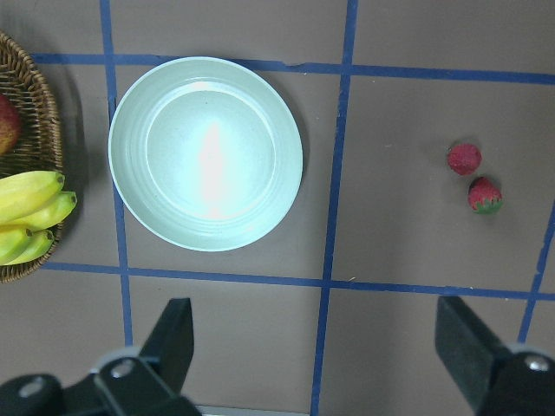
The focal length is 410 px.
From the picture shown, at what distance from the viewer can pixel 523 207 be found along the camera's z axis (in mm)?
439

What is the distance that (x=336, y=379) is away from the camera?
51.6cm

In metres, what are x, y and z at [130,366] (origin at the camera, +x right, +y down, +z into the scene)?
(-0.038, 0.040, 0.100)

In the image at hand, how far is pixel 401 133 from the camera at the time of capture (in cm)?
42.0

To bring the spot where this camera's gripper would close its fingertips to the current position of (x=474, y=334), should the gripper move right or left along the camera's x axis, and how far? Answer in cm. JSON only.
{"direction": "right", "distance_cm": 4.3}

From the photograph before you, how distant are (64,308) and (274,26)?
1.362 ft

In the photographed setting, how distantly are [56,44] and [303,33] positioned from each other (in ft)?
0.819

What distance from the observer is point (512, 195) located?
0.435 m

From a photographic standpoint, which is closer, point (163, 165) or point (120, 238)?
point (163, 165)

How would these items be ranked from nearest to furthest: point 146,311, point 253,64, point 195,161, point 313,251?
point 253,64, point 195,161, point 313,251, point 146,311

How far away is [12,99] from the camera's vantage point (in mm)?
420

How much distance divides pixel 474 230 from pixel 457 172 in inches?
2.99

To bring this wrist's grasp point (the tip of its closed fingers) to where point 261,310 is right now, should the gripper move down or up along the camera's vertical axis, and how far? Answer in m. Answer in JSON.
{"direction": "down", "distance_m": 0.087}

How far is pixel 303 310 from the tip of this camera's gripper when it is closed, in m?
0.340

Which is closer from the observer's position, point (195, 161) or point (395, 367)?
point (195, 161)

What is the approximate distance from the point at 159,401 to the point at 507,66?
1.430 feet

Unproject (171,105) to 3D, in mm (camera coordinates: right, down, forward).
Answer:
(-116, -104, 415)

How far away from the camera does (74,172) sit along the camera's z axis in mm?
448

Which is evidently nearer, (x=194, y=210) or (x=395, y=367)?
(x=194, y=210)

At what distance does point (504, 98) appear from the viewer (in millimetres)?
405

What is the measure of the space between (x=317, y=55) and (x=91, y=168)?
272 mm

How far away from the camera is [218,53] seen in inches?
15.92

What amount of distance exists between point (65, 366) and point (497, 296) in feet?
1.795

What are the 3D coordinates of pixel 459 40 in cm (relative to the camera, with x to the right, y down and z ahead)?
(16.9, -16.1, 39.1)

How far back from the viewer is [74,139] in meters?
0.437

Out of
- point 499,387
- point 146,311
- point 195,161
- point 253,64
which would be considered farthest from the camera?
point 146,311

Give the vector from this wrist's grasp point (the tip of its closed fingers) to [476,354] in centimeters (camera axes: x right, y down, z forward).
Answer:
(4.2, 0.2, -4.6)
